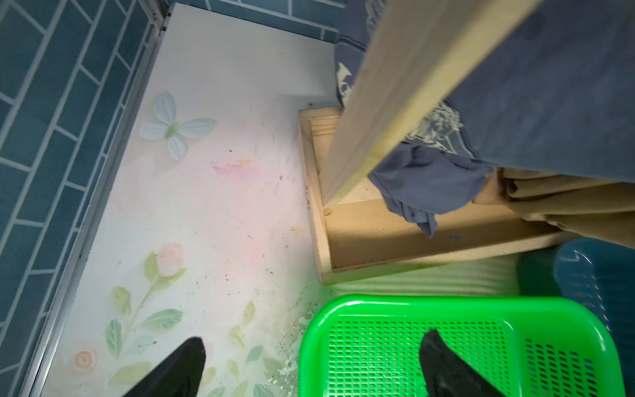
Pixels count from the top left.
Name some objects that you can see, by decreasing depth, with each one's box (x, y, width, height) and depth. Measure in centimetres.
- wooden tray: [299, 108, 277, 176], 35.1 cm
- green plastic basket: [299, 295, 326, 102], 32.4 cm
- dark blue cloth: [368, 142, 125, 95], 30.2 cm
- dark blue cloth: [334, 0, 51, 106], 20.3 cm

